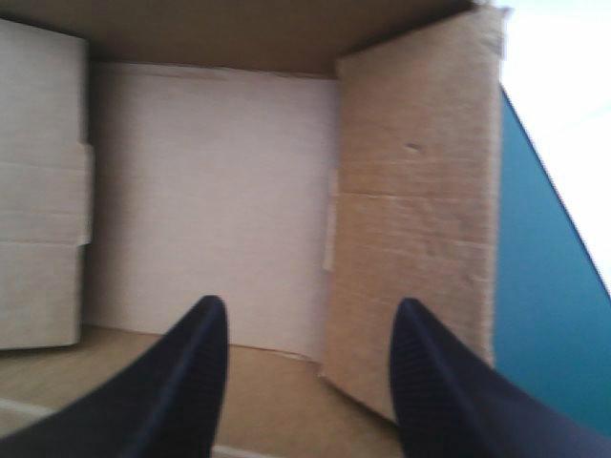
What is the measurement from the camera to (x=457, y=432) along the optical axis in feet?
0.245

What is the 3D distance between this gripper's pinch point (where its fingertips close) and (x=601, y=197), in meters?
0.276

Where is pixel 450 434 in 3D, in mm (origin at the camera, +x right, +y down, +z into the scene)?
(24, 37, 78)

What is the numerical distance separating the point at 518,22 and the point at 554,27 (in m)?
0.023

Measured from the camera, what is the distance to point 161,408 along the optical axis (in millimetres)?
71

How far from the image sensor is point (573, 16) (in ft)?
1.050

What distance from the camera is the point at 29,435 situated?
6.2 cm

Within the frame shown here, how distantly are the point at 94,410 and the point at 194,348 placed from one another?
2.3cm

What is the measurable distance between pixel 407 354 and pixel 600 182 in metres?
0.277

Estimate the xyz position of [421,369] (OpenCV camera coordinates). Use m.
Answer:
(0.023, 0.033, 0.095)

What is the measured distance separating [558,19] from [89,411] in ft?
1.180

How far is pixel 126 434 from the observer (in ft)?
0.208

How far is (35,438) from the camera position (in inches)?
2.41

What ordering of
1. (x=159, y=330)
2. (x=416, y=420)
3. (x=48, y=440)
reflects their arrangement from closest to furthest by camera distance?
(x=48, y=440), (x=416, y=420), (x=159, y=330)

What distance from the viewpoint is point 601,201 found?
1.029 ft

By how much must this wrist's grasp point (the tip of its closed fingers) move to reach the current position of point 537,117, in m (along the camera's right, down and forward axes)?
(0.157, -0.092, 0.200)

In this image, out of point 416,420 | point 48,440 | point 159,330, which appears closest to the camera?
point 48,440

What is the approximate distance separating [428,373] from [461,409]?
0.057 ft

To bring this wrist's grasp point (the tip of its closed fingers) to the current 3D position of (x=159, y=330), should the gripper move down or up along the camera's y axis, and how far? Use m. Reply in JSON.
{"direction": "down", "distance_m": 0.047}

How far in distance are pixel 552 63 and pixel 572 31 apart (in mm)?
24

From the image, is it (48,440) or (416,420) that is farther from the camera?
(416,420)

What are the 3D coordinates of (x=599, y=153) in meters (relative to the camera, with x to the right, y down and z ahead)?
(0.196, -0.036, 0.317)

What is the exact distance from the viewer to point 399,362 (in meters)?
0.110

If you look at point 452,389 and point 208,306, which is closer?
point 452,389

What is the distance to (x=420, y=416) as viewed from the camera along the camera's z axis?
9.5 cm

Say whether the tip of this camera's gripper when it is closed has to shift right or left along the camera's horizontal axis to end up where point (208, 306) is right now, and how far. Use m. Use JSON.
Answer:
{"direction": "left", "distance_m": 0.024}

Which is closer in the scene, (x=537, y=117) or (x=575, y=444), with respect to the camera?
(x=575, y=444)
